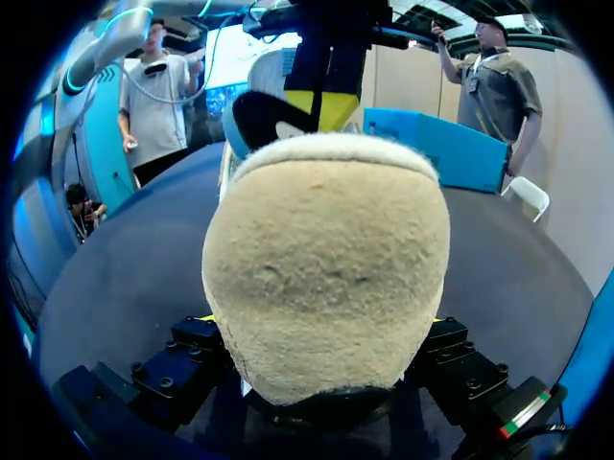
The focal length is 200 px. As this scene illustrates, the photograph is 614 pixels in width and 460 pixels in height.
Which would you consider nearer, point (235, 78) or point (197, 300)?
point (197, 300)

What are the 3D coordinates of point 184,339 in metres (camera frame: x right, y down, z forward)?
(-0.053, 0.041, 0.058)

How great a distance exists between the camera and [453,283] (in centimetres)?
15.5

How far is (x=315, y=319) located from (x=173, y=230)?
25.6cm

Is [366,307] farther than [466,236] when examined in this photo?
No

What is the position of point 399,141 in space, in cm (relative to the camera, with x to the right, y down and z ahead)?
(17.1, -20.4, 37.9)

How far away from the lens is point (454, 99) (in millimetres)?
1574

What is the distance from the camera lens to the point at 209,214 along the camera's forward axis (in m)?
0.248

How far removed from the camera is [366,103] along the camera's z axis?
178.3 centimetres

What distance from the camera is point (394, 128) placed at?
38.7 centimetres

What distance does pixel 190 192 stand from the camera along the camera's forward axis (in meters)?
0.314

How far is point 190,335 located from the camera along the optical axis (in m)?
0.059

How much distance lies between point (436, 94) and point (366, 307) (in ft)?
8.729

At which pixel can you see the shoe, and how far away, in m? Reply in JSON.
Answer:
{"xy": [325, 267], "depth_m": 0.046}

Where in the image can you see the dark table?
[114, 277]

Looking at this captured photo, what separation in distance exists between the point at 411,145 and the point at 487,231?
21.5 cm

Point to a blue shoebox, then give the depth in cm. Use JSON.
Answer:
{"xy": [443, 148], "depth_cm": 31.7}

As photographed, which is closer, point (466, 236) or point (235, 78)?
point (466, 236)

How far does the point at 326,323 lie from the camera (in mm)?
48

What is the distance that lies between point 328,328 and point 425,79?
2624 mm
